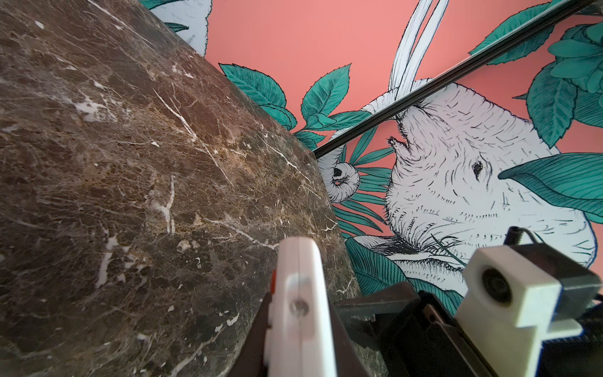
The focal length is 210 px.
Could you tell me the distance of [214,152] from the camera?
1.147 feet

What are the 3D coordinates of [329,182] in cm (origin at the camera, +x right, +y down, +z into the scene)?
(14.8, 0.2, 92.0)

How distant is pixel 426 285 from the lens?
666 mm

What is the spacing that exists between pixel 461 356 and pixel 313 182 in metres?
0.60

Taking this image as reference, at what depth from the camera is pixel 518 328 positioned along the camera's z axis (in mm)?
123

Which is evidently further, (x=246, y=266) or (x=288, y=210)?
(x=288, y=210)

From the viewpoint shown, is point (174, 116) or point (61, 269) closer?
point (61, 269)

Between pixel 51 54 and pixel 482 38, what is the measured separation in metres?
1.02

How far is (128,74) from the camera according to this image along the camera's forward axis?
269 millimetres

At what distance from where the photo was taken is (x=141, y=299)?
0.610ft

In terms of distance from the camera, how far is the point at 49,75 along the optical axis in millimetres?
194

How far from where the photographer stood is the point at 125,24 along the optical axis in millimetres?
298

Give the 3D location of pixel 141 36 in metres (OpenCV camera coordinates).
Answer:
(-0.229, -0.203, 0.315)

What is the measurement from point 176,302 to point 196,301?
2.2cm

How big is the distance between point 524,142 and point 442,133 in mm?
205

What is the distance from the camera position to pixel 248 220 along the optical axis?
0.35 meters

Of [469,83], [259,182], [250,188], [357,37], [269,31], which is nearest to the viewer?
[250,188]

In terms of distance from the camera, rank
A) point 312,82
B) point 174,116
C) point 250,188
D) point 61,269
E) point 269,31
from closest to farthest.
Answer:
point 61,269, point 174,116, point 250,188, point 269,31, point 312,82

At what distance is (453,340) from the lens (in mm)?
150

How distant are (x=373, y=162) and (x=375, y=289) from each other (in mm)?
436

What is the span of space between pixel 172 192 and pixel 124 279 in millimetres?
98

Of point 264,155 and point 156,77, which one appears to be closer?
point 156,77

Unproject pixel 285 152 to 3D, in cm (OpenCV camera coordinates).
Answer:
(-3.0, -8.1, 61.6)
